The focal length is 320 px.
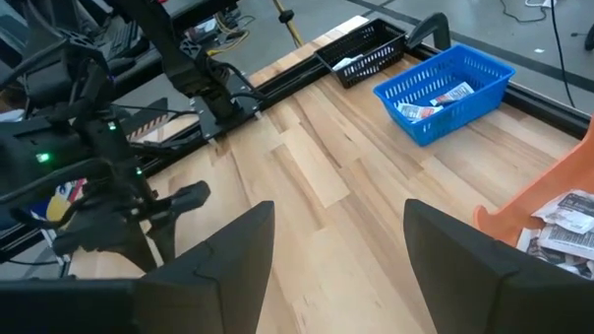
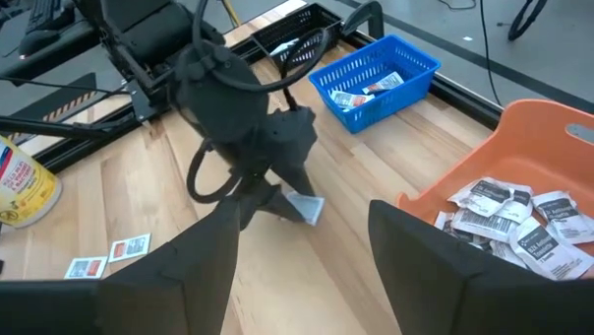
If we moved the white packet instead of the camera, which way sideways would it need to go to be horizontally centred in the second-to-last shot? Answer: left
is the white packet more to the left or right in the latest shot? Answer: right
